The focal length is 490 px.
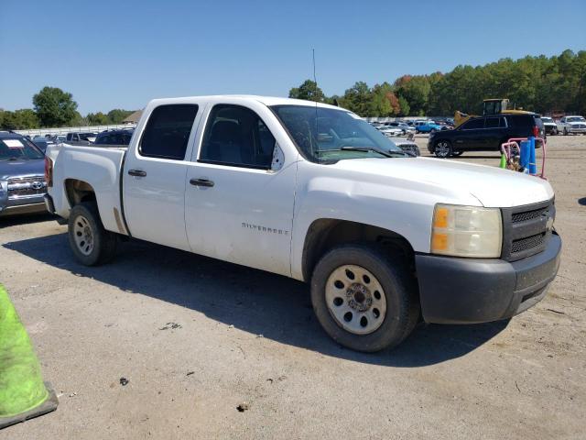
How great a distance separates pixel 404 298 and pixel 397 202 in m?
0.67

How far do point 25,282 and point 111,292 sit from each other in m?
1.22

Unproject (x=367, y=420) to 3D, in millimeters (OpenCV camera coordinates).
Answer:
(442, 1184, 2924)

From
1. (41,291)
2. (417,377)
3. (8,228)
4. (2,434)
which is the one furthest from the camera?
(8,228)

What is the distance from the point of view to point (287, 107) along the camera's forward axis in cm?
450

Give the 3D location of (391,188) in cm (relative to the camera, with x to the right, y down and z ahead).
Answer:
(69, -22, 345)

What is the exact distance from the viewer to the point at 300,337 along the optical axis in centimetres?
404

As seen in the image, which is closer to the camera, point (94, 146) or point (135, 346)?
point (135, 346)

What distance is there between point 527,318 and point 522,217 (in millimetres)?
1349

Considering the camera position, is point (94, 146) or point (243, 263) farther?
point (94, 146)

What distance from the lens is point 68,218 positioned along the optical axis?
624cm

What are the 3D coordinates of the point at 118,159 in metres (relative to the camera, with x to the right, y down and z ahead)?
(-1.89, -0.66, 5.35)

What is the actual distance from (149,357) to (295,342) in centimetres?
112

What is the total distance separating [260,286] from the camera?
5289 millimetres

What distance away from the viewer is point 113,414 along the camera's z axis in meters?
3.02

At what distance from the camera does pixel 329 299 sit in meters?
3.83

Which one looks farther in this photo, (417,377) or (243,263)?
(243,263)

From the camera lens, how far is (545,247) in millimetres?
3758

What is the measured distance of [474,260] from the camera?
321 centimetres

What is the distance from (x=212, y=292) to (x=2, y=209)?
535 centimetres

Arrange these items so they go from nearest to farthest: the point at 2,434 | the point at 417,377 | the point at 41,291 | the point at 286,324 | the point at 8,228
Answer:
the point at 2,434 → the point at 417,377 → the point at 286,324 → the point at 41,291 → the point at 8,228

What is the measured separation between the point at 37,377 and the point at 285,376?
62.3 inches

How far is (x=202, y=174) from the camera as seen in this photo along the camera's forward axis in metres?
4.50
